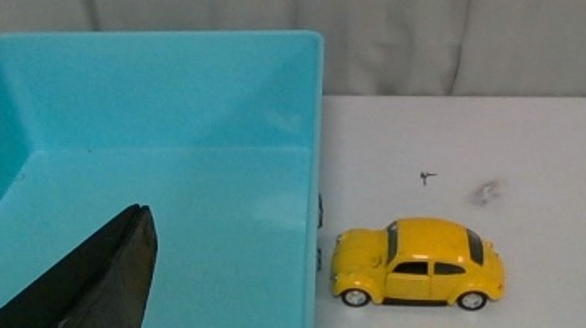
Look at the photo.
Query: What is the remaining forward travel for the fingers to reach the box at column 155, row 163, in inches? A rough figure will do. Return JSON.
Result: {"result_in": 13}
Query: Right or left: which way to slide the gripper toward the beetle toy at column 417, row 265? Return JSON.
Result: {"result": "right"}
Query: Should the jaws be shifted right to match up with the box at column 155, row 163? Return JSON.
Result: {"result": false}
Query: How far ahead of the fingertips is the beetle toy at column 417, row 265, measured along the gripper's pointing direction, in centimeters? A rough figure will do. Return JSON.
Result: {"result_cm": 20}
